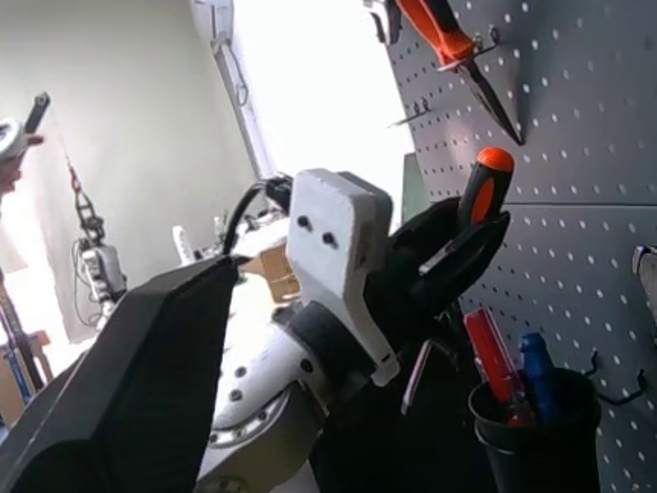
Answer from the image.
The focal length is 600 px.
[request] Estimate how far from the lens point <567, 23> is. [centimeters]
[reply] 32.5 centimeters
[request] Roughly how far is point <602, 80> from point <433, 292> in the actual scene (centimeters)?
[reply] 15.1 centimeters
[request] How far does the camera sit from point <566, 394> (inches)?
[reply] 14.4 inches
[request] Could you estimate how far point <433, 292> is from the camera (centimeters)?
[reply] 29.3 centimeters
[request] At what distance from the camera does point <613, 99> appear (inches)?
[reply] 12.3 inches
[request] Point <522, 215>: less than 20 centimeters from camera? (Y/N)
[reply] N
